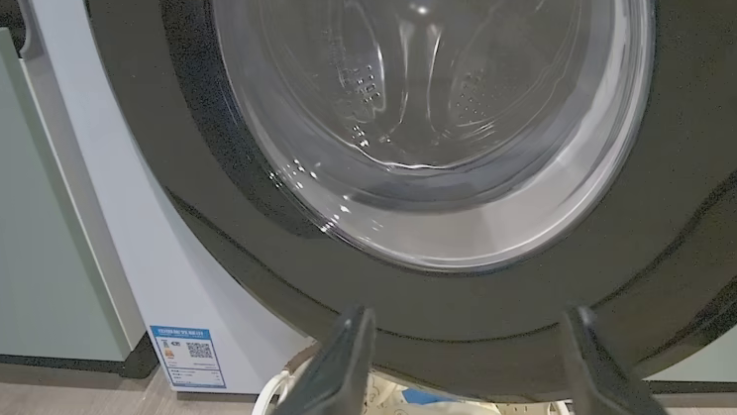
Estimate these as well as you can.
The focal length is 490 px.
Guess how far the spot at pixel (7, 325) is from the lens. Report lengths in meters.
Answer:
about 0.63 m
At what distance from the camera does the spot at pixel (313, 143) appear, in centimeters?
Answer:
about 47 cm
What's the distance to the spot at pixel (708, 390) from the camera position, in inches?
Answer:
about 24 in
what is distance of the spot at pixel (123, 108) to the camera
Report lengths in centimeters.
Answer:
about 42 cm
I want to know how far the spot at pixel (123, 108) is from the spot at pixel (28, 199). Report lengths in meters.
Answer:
about 0.18 m
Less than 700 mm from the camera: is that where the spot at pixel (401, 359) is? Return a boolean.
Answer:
true
